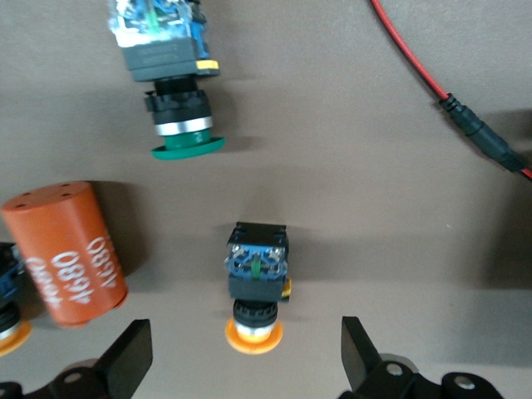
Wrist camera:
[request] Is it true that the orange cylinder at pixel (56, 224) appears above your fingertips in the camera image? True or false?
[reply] true
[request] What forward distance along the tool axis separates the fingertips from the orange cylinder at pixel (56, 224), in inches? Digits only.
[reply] 0.5
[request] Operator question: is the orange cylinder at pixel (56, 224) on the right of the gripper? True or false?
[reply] false
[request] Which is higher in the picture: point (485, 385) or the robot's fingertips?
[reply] the robot's fingertips
